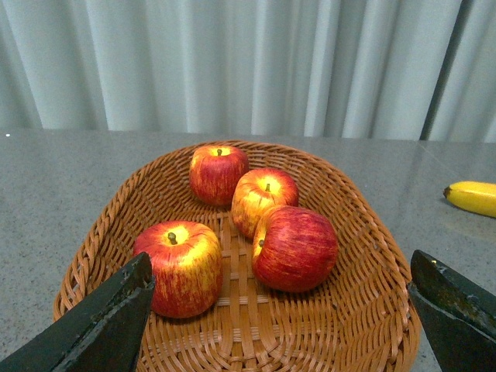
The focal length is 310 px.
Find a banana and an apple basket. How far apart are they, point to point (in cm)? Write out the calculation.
Banana: pixel (474, 197), depth ≈ 39.1 cm
Apple basket: pixel (355, 323), depth ≈ 22.2 cm
Offset across the image ≈ 22.9 cm
Depth offset = 39.1 − 22.2 = 16.9 cm
Total distance = √(offset across the image² + depth offset²) = √(22.9² + 16.9²) = 28.5 cm
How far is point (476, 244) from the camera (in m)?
0.350
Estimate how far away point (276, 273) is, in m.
0.238
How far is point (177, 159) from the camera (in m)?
0.384
